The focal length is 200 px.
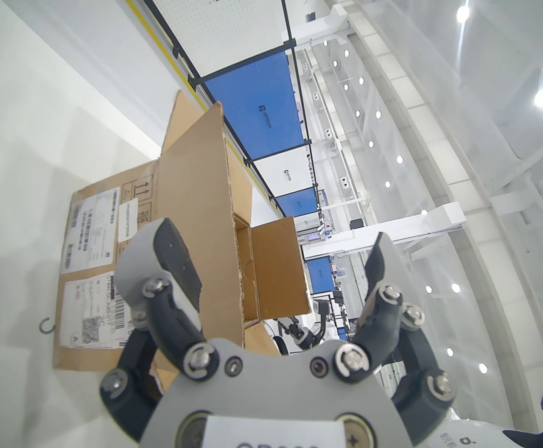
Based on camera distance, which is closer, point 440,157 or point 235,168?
point 235,168

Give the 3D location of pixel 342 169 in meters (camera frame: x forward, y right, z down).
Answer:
(6.696, 2.204, -1.824)

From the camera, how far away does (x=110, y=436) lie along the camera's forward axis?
249 mm

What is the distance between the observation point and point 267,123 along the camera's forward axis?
2733mm

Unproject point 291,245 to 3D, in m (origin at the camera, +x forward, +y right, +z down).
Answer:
(0.504, 0.039, 0.053)

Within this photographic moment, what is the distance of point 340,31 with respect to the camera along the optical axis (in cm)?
556.7

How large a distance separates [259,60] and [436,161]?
446.5 centimetres

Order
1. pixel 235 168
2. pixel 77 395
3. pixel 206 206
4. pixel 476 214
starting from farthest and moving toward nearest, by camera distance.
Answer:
1. pixel 476 214
2. pixel 235 168
3. pixel 77 395
4. pixel 206 206

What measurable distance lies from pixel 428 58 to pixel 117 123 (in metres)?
6.57

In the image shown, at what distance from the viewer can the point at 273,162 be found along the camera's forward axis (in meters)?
3.42

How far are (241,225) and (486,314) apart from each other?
6111mm

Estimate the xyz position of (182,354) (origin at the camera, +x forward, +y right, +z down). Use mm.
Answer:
(64, -31, 42)

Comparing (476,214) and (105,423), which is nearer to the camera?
(105,423)

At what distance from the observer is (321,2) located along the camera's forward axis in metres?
5.46

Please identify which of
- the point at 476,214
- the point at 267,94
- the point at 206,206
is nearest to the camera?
the point at 206,206

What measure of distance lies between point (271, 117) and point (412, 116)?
4097 mm

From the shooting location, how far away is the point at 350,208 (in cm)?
655.4

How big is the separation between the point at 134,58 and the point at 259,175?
2.47 meters

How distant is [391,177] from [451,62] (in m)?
2.91

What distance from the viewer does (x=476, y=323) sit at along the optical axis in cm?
414.6

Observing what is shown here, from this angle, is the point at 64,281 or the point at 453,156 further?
the point at 453,156

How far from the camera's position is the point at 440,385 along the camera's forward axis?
0.06 metres

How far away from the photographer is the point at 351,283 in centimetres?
634.8
